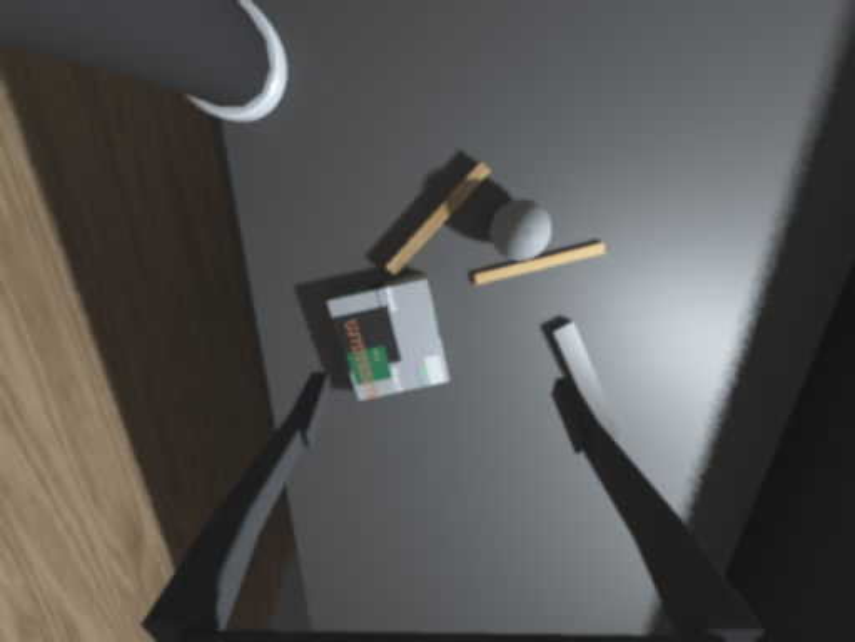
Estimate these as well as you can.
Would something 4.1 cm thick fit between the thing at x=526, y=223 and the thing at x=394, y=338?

Yes

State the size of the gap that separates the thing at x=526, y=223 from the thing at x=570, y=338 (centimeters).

9.9

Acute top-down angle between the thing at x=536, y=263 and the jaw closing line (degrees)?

15

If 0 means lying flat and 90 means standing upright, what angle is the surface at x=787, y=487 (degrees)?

90

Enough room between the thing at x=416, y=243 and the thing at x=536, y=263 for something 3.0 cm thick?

Yes

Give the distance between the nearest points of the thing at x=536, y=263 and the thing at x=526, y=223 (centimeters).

1.6

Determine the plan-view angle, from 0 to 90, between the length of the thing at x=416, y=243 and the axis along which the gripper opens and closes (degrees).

48

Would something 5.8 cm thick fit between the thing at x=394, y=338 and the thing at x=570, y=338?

Yes

